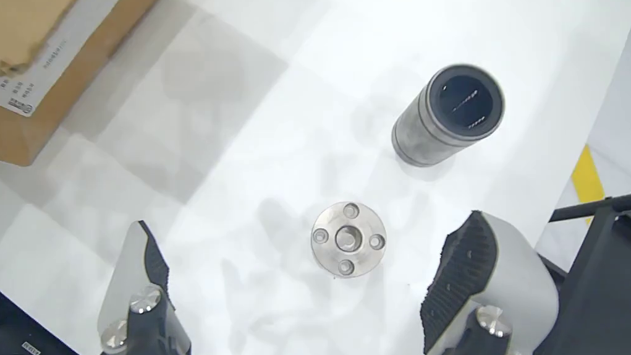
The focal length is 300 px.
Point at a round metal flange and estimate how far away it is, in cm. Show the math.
Location: (347, 236)
Opposite edges: (336, 203), (360, 275)
Size in the image = sqrt((360 - 336)**2 + (275 - 203)**2) = 76 px
Real size ~ 5.8 cm
Depth = focal length * real size / size in the image = 300 * 5.8 / 76 = 22.9 cm
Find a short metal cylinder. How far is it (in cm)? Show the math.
Location: (457, 109)
Opposite edges: (428, 83), (463, 148)
Size in the image = sqrt((463 - 428)**2 + (148 - 83)**2) = 74 px
Real size ~ 4.7 cm
Depth = focal length * real size / size in the image = 300 * 4.7 / 74 = 19.1 cm
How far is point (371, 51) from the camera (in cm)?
26.0
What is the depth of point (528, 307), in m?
0.07
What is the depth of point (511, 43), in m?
0.26
